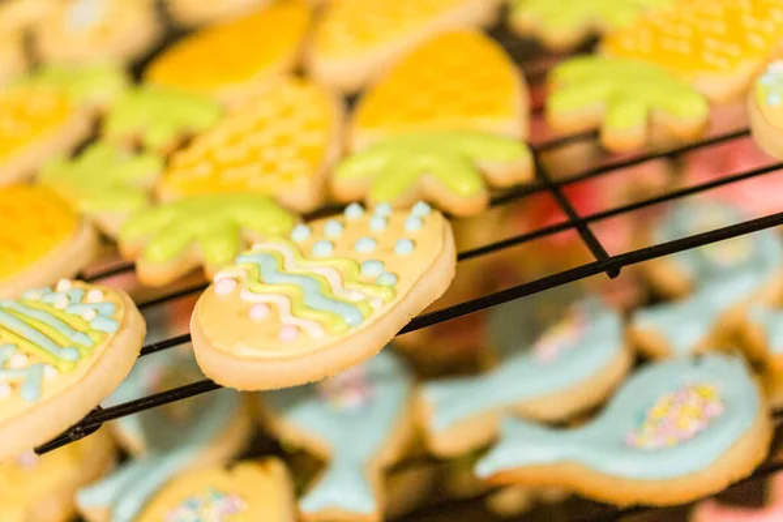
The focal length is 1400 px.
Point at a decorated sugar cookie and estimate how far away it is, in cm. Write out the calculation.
Pixel: (647, 439)
Edge pixels: (480, 475), (767, 413)
Apparent size = √((767 − 480)² + (475 − 413)²) = 294 px
Actual size ≈ 8.3 cm
Distance from the camera = focal length × actual size ÷ apparent size = 1400 × 8.3 ÷ 294 = 39.5 cm
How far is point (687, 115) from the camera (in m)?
0.39
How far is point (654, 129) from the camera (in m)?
0.40
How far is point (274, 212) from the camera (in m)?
0.38
